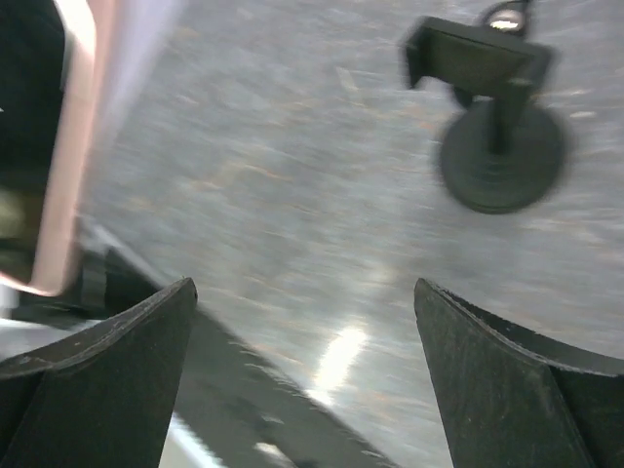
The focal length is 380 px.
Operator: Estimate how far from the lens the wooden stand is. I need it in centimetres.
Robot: I can't see the wooden stand here.
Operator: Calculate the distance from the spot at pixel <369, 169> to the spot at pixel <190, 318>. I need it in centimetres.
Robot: Roughly 30.1 centimetres
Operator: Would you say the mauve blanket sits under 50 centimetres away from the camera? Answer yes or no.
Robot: I can't tell, because I don't see any mauve blanket.
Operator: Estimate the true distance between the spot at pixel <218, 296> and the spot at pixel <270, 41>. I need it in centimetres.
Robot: Roughly 34.3 centimetres
